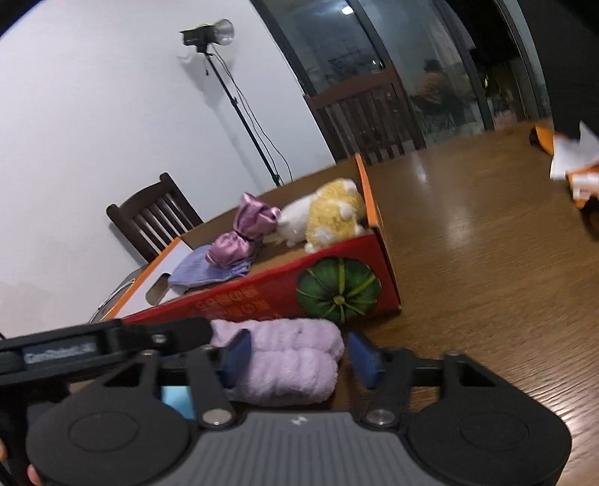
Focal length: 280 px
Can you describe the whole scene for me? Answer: A black gripper is in front of a folded, pale purple cloth on a wooden table. Behind the cloth is an open red cardboard box holding some soft items, including a shiny purple one and a yellow and white one. Dark wooden chairs, a light on a stand and a glass panel are in the background.
Does the spot at pixel (192, 186) appear deeper in the image than the spot at pixel (388, 94)? Answer: Yes.
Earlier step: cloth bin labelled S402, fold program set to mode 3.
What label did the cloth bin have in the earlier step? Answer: S402
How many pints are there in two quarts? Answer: Four pints
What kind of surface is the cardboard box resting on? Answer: It is resting on a brown wooden table.
Depth reading at the lamp stand seen at (239, 108)? Answer: 1528 mm.
I need the depth offset of the spot at pixel (440, 334) relative to the spot at pixel (137, 339), please. Answer: 51 mm.
Range to the spot at pixel (139, 166)? Answer: 969 mm.
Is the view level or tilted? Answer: It's tilted.
